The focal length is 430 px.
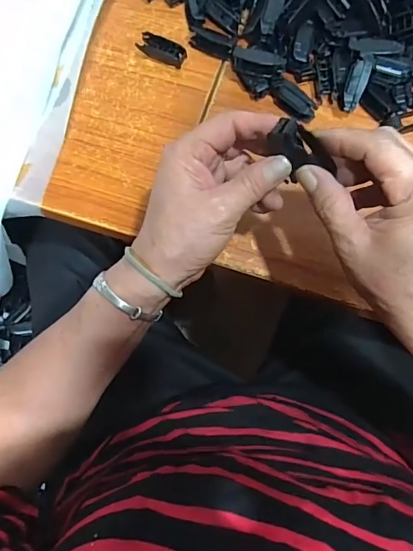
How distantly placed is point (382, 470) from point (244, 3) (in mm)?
428

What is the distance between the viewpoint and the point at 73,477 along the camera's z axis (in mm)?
394

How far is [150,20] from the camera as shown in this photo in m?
0.434

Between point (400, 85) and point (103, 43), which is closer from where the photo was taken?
point (400, 85)

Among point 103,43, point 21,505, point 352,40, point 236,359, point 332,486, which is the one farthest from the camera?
point 236,359

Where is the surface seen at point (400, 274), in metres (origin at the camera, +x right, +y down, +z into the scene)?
(0.111, -0.001, 0.239)

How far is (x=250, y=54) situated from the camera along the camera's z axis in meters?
0.387

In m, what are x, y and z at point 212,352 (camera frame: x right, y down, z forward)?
(0.015, 0.180, 0.994)

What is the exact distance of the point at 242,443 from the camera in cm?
33.5

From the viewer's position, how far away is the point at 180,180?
0.275 meters

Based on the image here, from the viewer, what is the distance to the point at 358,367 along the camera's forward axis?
0.443 m

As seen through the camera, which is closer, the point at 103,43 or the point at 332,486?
the point at 332,486

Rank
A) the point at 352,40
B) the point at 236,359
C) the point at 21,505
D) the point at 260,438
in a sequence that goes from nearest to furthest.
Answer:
the point at 21,505 < the point at 260,438 < the point at 352,40 < the point at 236,359

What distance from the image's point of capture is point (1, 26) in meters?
0.421

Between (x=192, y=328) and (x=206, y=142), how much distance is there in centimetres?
76.5

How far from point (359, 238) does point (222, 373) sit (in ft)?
0.911

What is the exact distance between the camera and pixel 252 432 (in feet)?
1.147

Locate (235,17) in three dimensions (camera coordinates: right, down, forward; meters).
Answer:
(0.028, -0.247, 0.405)

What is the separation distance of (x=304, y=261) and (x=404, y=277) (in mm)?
134

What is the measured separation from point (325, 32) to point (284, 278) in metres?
0.232

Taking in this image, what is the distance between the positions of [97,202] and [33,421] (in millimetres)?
193

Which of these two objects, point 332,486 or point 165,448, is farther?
point 165,448

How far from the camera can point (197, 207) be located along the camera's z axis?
0.273m
